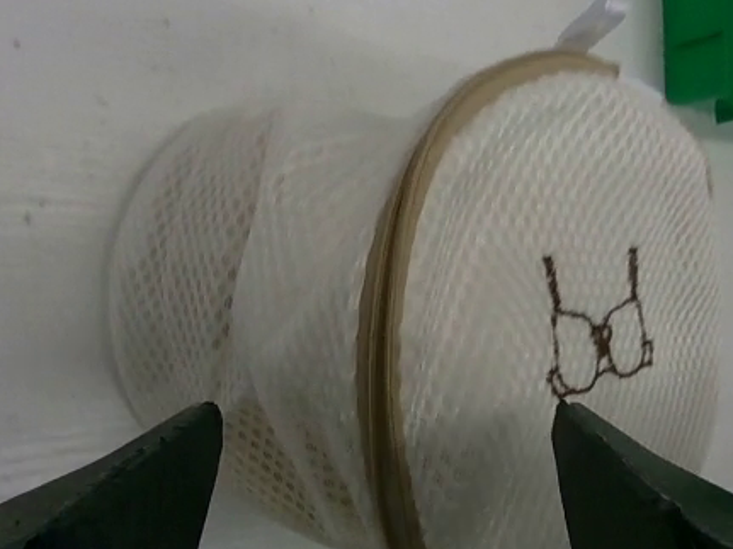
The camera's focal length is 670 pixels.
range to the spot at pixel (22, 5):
23.9cm.
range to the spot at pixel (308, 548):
29.2cm.
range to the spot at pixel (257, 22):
28.4cm.
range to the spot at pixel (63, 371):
24.2cm.
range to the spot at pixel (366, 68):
31.1cm.
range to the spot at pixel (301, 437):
16.0cm.
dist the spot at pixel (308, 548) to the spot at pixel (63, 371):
12.9cm.
